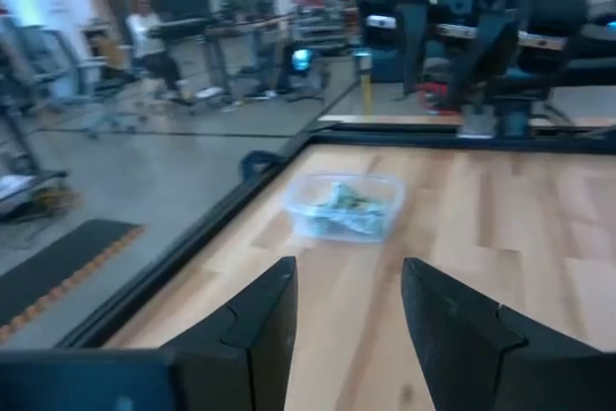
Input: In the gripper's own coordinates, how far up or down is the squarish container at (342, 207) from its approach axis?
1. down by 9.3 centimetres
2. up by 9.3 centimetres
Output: 1.
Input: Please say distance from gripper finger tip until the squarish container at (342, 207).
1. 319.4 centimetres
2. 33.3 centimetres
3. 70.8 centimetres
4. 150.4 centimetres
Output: 2.
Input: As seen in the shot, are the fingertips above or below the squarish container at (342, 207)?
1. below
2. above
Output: 1.
